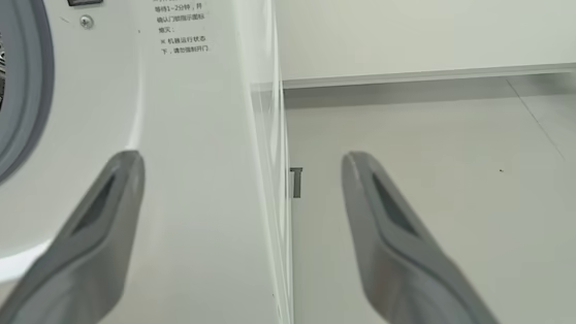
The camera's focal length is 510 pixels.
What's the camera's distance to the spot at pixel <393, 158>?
0.904 metres.

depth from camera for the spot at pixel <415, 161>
0.900 metres.

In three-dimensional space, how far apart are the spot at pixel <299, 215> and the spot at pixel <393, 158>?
0.210 metres.

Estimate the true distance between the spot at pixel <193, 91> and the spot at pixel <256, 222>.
0.115 metres.

